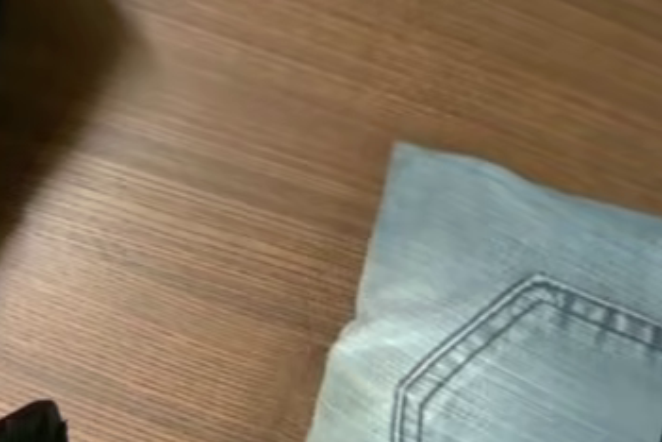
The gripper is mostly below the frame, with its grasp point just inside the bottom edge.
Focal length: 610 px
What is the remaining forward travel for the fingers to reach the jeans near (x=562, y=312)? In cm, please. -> About 14.8 centimeters.
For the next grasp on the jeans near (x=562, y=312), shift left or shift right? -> Right.
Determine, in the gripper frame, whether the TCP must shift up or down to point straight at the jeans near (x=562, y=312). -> Down.
